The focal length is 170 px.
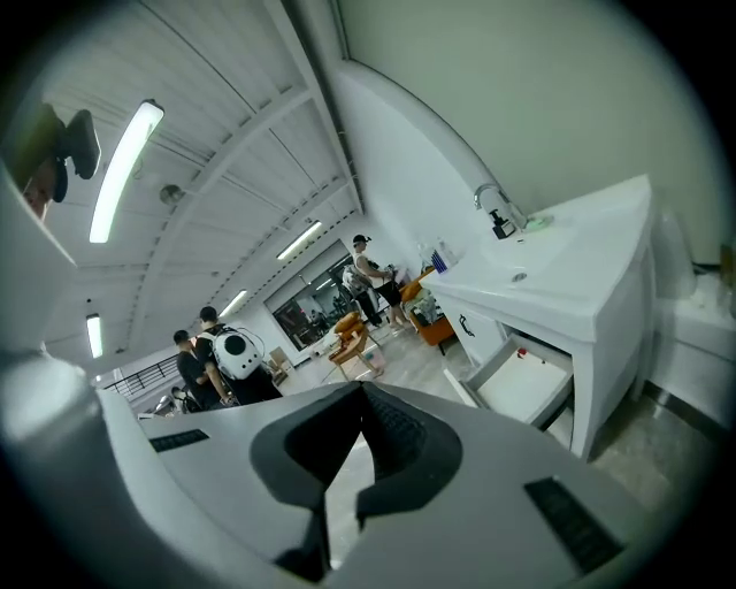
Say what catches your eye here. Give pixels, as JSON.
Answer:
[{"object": "open drawer", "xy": [523, 387]}]

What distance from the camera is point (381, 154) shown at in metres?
1.358

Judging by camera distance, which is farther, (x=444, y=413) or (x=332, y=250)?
(x=332, y=250)

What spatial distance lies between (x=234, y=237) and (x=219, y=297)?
1.662 meters

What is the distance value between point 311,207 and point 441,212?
2341 mm

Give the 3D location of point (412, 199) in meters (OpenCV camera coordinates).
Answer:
(0.422, -0.904, 1.499)

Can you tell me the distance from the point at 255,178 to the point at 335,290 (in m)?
2.744

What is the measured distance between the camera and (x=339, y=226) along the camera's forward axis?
3.992 metres

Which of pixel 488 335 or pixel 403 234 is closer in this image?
pixel 488 335

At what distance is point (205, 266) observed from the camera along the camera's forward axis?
2.173 meters

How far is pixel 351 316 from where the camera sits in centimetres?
237.2

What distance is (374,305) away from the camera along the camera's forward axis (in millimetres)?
3214

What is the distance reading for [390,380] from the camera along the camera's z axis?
5.414 ft

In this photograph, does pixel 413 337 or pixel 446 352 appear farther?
pixel 413 337

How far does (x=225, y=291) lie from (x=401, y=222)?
364.9cm

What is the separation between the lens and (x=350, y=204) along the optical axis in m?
3.718

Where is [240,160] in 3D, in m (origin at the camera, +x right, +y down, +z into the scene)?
(-1.296, -1.386, 1.287)

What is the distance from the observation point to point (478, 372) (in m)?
0.458
